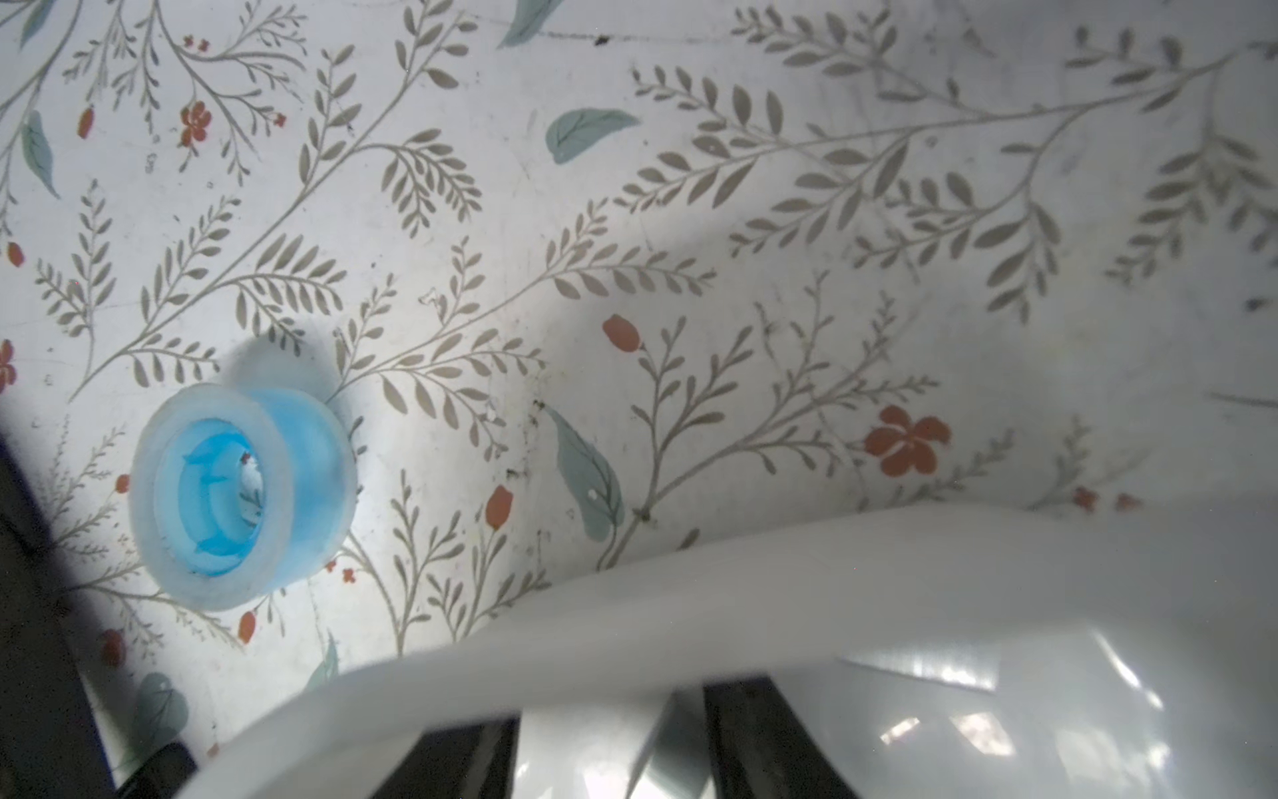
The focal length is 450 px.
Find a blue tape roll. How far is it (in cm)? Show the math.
Pixel: (233, 536)
Edges: (130, 493), (354, 504)
Size in the image = sqrt((354 - 130)^2 + (504 - 493)^2) = 224 px
True size ≈ 5.4 cm
Depth = focal length * true size / size in the image = 450 * 5.4 / 224 = 10.8 cm
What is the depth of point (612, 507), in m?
0.106
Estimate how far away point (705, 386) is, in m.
0.102
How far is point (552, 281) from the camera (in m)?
0.111
